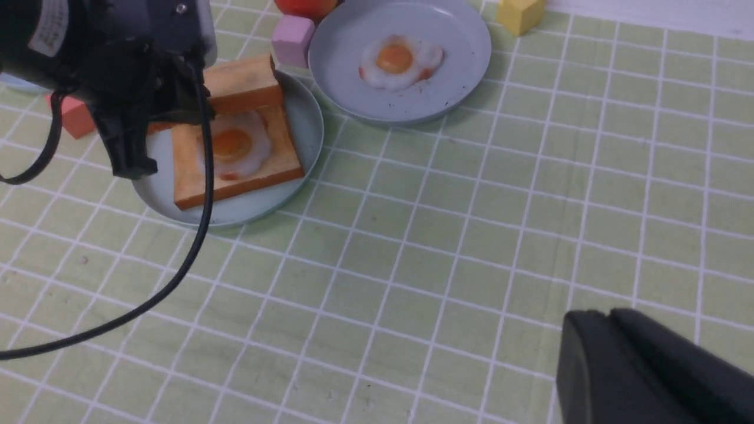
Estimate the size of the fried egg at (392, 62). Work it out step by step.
Physical span ≈ 7.9 cm
Opposite edges: (362, 56), (434, 71)
Span in pixels = √((434 - 362)² + (71 - 56)²) = 74 px
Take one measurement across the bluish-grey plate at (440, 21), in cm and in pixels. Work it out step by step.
Physical span ≈ 18.4 cm
Opposite edges: (309, 63), (489, 63)
Span in pixels = 489 - 309 = 180 px
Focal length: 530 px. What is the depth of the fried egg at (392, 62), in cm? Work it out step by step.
Depth = focal length × physical span / span in pixels = 530 × 7.9 / 74 = 56.6 cm
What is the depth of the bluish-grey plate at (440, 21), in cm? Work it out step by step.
Depth = focal length × physical span / span in pixels = 530 × 18.4 / 180 = 54.2 cm
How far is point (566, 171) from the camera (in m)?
0.49
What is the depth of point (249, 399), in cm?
41.1
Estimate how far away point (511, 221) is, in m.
0.47
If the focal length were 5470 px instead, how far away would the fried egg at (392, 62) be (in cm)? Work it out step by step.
Depth = focal length × physical span / span in pixels = 5470 × 7.9 / 74 = 584.0 cm
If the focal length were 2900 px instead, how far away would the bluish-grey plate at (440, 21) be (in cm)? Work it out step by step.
Depth = focal length × physical span / span in pixels = 2900 × 18.4 / 180 = 296.4 cm
